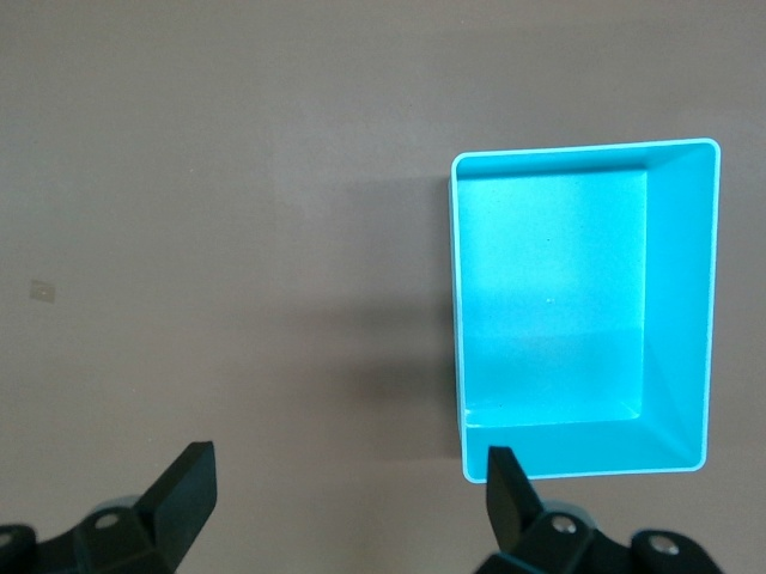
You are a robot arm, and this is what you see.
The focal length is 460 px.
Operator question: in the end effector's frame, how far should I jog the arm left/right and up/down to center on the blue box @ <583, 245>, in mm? Right: 236 millimeters; up: 67 millimeters.
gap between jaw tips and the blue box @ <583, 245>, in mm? 439 millimeters.
